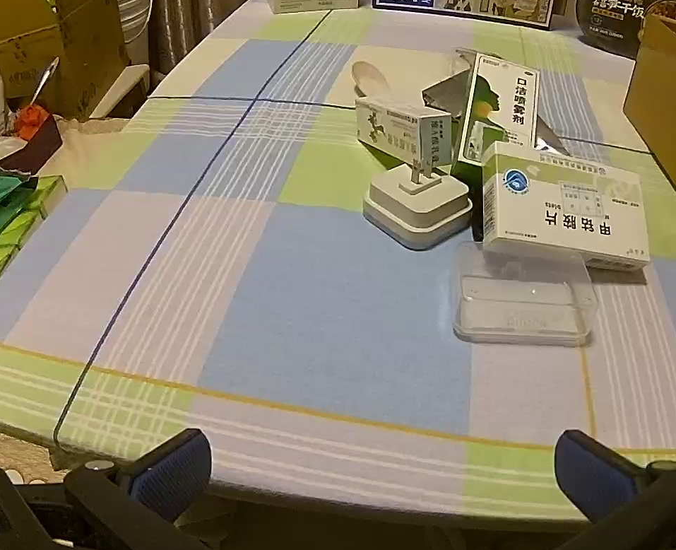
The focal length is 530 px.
Is it the case that the spot at pixel (654, 262) lies farther from the camera than the spot at pixel (360, 499)? True or false? True.
From this vantage point, how far off is the spot at pixel (484, 311)? 307 mm.
I'm checking: the spot at pixel (402, 383) further than 600 mm from the camera? True or false? False.
Looking at this photo, what's the depth of the spot at pixel (410, 109)? 375 mm.
Is the camera closer to the spot at pixel (522, 60) than to the spot at pixel (285, 343)? True or false? False.
Please give distance of the spot at pixel (360, 499) from the spot at pixel (402, 383). 70 mm.
